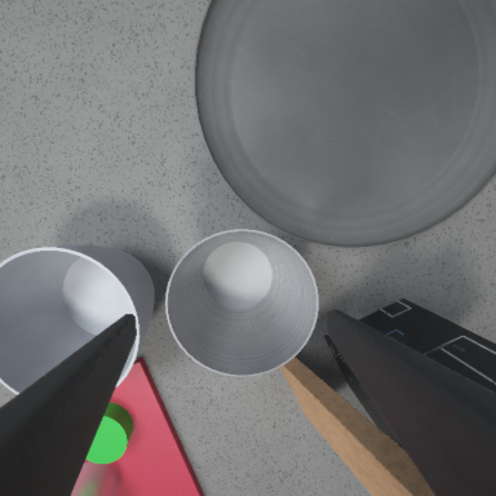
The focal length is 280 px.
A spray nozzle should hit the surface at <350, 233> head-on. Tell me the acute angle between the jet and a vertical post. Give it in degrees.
22
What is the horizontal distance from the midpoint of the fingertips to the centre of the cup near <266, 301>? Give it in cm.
0.7
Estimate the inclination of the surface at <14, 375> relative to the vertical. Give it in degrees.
2
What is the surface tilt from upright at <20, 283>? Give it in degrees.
6
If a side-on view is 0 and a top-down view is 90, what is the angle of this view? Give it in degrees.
81
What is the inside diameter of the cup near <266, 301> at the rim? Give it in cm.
9.4
